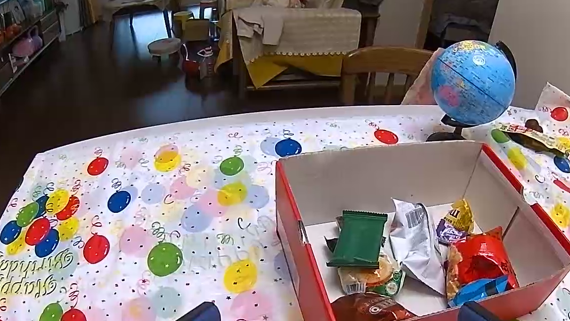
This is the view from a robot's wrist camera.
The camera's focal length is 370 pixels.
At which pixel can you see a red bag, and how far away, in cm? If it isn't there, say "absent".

(x=481, y=258), 37.3 cm

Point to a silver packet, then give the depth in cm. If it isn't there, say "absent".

(x=413, y=243), 44.2 cm

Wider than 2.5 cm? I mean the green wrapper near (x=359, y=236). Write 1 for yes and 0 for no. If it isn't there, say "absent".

1

